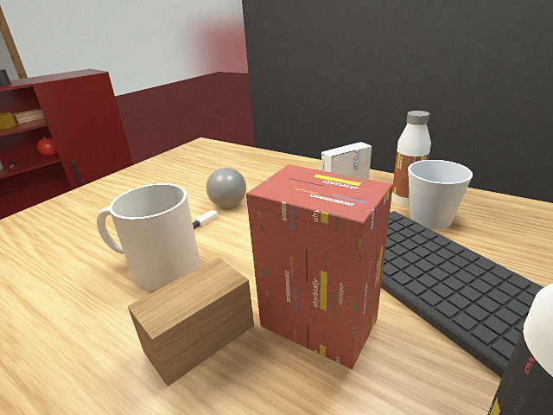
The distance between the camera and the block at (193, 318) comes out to 12.0in.
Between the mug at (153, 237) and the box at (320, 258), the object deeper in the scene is the mug.
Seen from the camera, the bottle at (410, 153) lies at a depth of 20.6in.
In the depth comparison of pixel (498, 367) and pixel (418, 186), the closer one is pixel (498, 367).
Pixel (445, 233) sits 19.5in from the camera.
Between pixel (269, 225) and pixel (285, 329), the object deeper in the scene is pixel (285, 329).
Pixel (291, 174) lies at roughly 12.5in from the camera.
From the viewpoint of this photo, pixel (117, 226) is 15.4in away.
